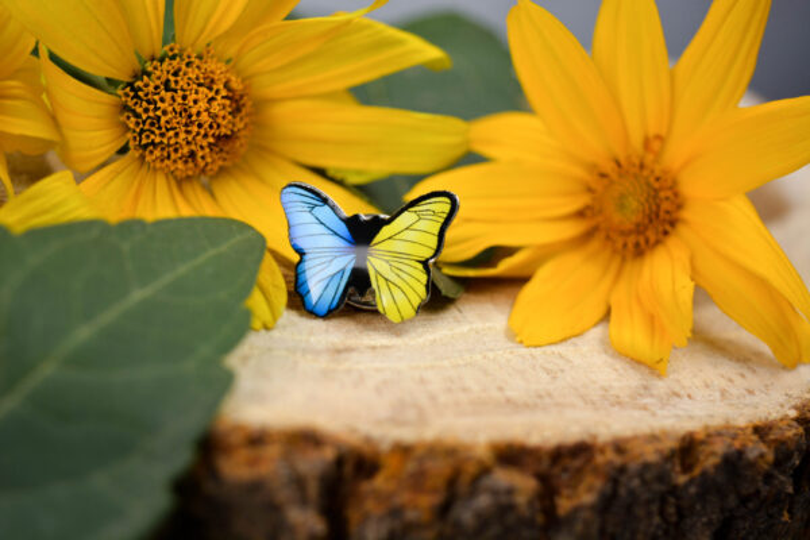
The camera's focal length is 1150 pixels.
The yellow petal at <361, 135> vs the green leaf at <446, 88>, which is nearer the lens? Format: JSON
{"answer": "yellow petal"}
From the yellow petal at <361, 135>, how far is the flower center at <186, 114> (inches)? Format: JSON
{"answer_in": 1}
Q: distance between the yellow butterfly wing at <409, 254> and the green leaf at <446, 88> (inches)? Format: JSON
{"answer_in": 3}
